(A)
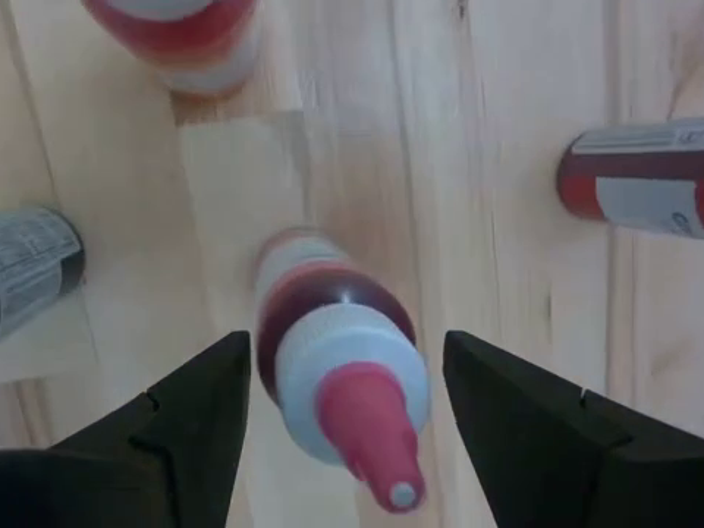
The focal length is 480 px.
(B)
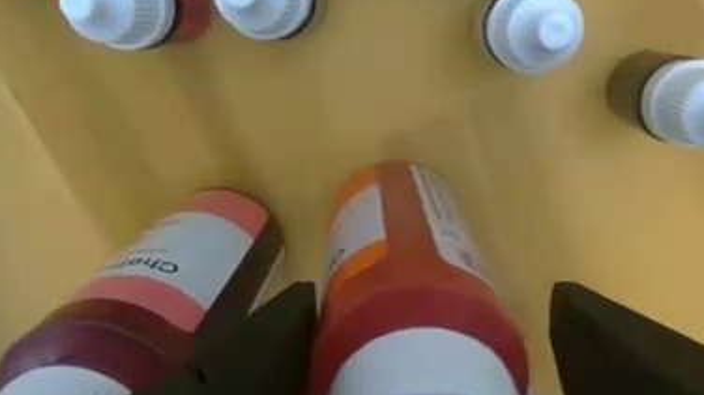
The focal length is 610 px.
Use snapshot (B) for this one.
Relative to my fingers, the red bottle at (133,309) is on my left.
